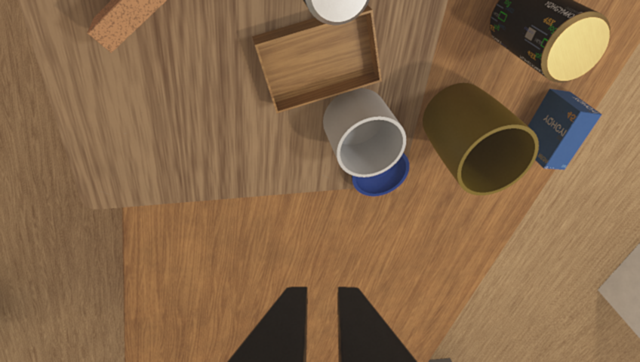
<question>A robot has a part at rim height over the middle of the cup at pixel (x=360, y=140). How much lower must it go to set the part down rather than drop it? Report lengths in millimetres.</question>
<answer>64</answer>
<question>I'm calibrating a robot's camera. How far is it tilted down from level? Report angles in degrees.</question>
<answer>49</answer>
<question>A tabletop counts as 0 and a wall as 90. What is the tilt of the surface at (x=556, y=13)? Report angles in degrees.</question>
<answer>90</answer>
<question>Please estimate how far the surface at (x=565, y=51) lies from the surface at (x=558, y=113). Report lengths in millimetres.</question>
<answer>173</answer>
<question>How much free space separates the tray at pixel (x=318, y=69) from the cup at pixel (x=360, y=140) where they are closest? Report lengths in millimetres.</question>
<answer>13</answer>
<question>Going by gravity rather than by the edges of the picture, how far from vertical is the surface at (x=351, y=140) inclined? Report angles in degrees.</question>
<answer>88</answer>
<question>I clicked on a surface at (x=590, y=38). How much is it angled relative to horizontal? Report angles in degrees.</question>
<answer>0</answer>
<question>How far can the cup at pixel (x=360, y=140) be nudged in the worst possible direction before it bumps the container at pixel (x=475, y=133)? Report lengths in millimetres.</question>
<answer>49</answer>
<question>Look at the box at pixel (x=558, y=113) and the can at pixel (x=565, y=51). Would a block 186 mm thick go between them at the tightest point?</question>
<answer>No.</answer>
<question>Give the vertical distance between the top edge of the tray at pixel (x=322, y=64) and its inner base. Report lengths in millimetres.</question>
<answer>22</answer>
